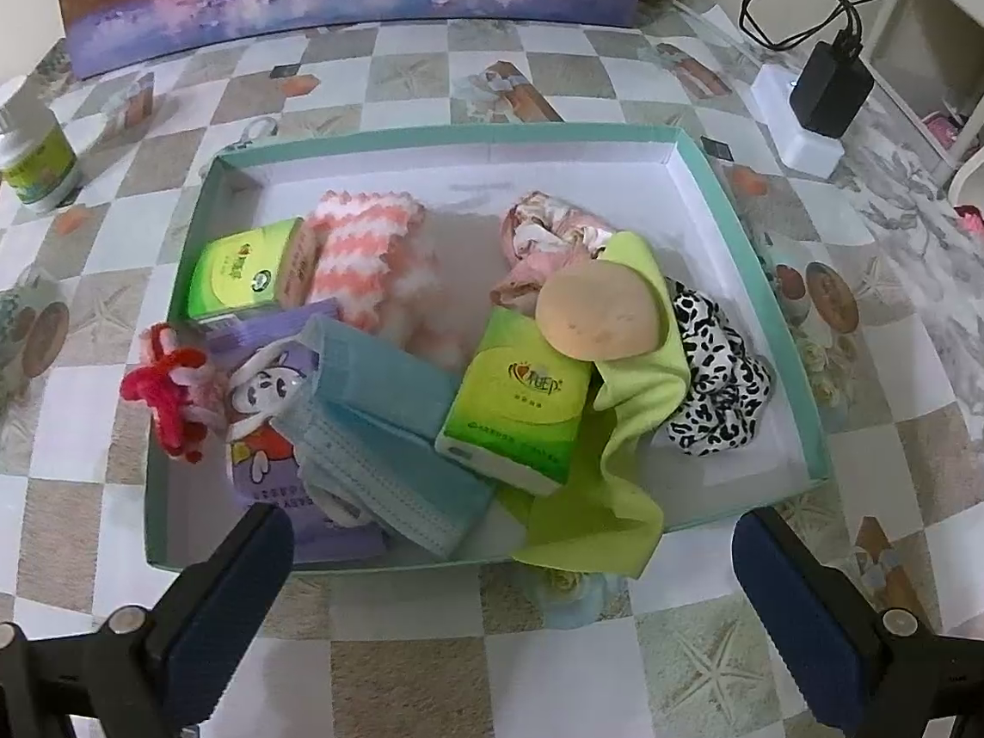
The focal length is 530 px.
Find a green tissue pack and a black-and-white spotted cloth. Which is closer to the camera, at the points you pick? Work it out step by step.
Green tissue pack: at (510, 427), depth ~ 18.5 cm
Black-and-white spotted cloth: at (730, 381), depth ~ 22.3 cm
Comparison: 18.5 < 22.3
Closer: green tissue pack
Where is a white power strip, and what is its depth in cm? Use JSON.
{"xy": [807, 151], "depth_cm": 34.2}
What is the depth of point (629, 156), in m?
0.321
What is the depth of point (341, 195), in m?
0.245
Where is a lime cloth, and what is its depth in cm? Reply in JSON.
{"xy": [601, 525], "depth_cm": 19.8}
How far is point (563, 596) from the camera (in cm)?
20.1
